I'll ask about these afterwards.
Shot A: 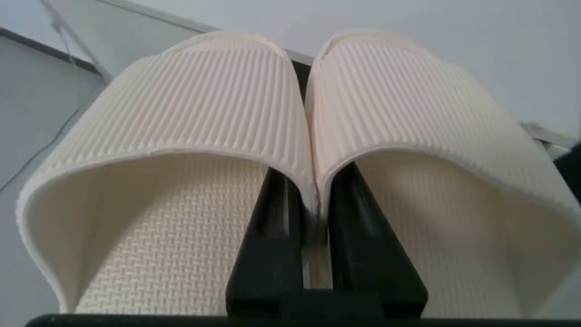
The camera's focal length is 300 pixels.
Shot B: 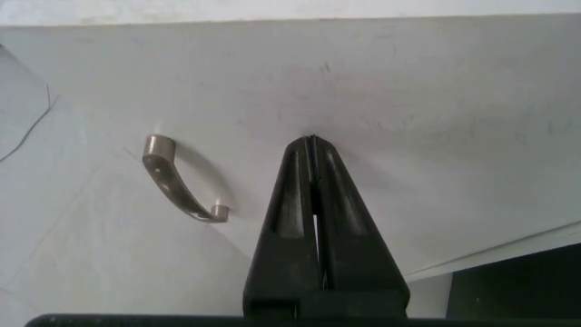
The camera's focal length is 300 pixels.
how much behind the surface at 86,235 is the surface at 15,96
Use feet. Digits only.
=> 1.0
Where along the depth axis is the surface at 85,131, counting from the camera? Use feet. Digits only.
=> 3.4
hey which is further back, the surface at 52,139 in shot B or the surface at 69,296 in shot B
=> surface at 52,139 in shot B
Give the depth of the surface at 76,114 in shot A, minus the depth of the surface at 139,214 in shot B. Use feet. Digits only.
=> 1.2
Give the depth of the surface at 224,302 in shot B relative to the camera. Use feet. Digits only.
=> 2.5
